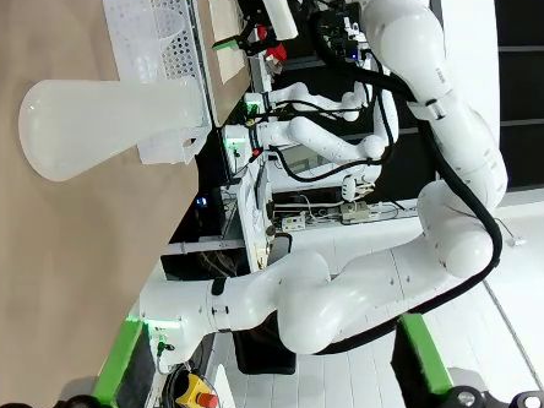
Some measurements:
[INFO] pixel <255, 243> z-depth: 218.7 centimeters
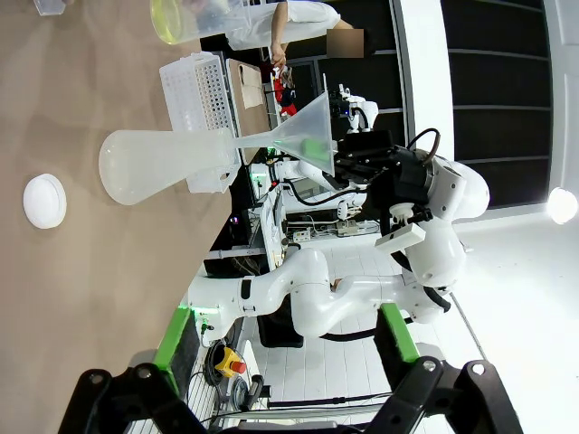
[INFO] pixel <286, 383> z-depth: 268.2 centimeters
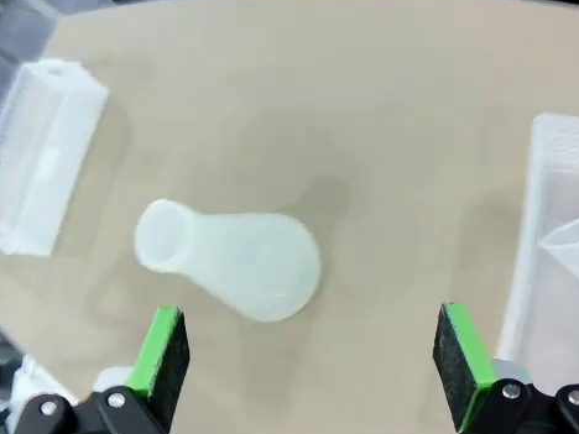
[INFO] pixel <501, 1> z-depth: 39.5 centimeters
